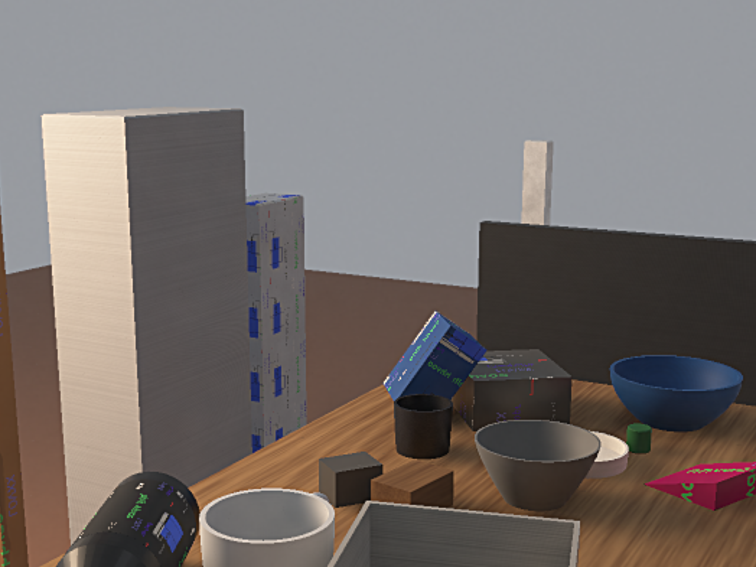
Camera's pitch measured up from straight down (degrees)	78
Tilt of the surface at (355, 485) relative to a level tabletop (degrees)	90
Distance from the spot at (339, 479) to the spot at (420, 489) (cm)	7
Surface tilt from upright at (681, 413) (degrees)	32
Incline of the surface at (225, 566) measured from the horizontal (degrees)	87
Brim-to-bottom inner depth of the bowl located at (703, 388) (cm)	5
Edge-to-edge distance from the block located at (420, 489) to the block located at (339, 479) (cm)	1
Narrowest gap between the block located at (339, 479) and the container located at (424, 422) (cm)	7
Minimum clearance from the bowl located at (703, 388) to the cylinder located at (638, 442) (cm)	3
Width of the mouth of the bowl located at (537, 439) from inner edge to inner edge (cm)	10
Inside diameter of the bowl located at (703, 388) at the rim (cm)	12
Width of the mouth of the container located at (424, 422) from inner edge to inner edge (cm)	5
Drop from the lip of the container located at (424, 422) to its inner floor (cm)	4
